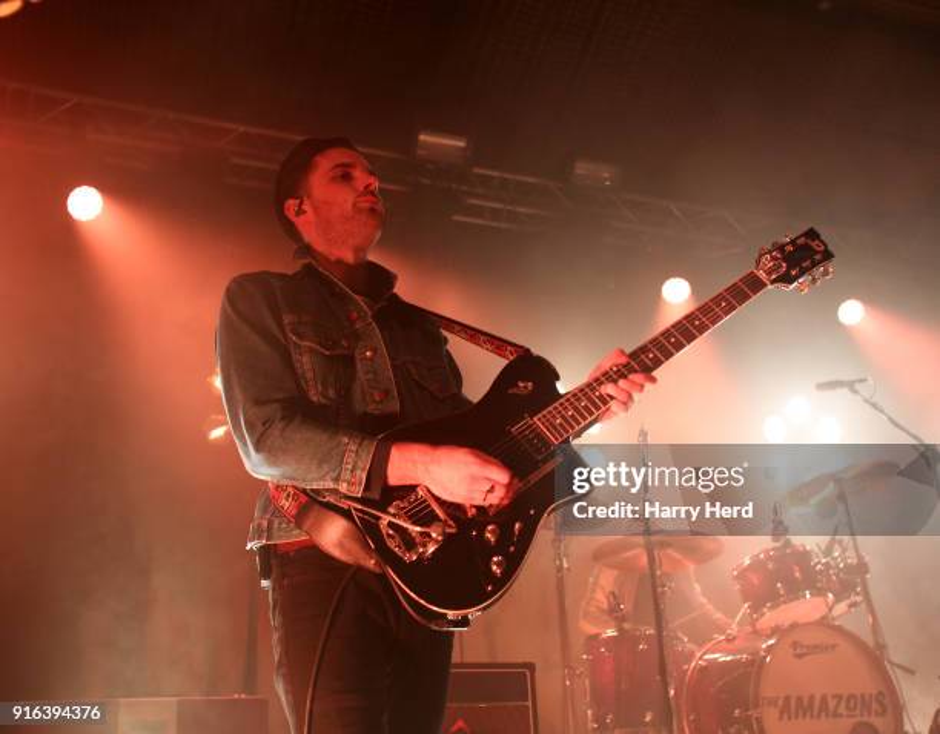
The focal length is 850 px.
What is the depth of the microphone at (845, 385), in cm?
602.7
